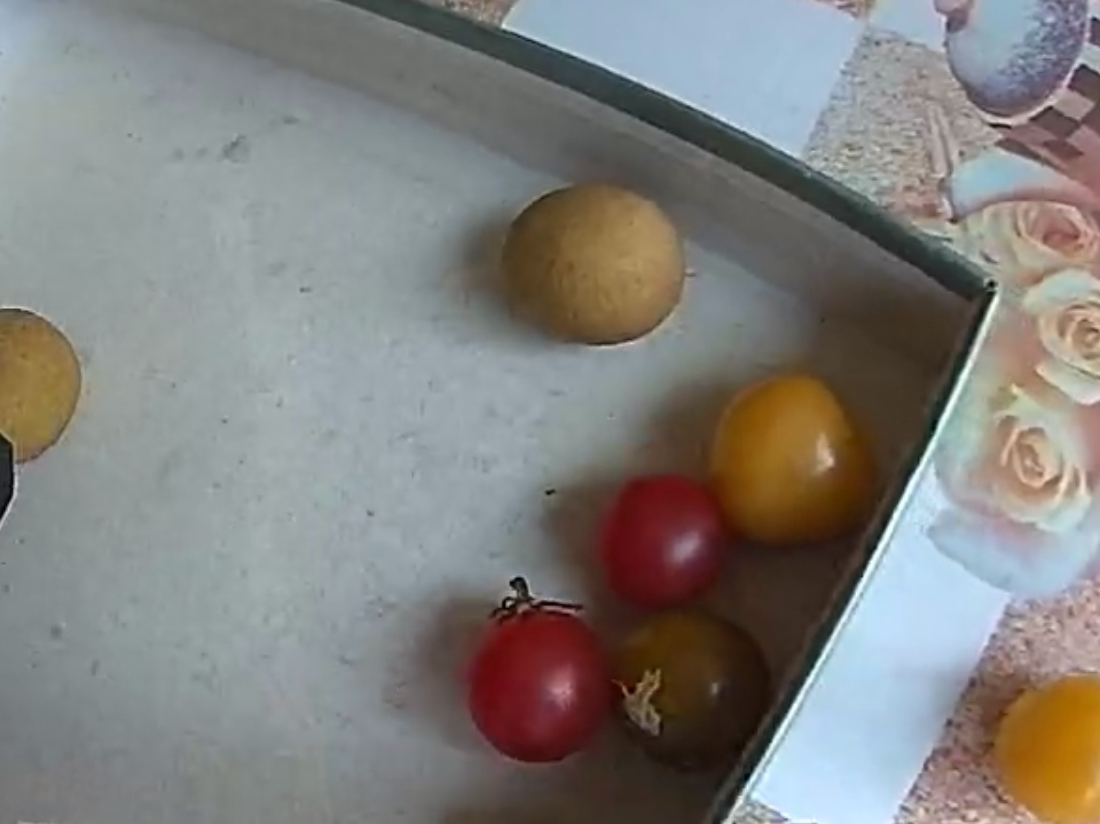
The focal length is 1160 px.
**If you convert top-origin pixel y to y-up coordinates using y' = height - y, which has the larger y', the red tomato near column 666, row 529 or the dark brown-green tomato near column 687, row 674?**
the red tomato

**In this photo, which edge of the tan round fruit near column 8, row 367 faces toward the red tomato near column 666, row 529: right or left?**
right

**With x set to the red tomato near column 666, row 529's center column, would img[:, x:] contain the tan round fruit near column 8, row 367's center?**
no

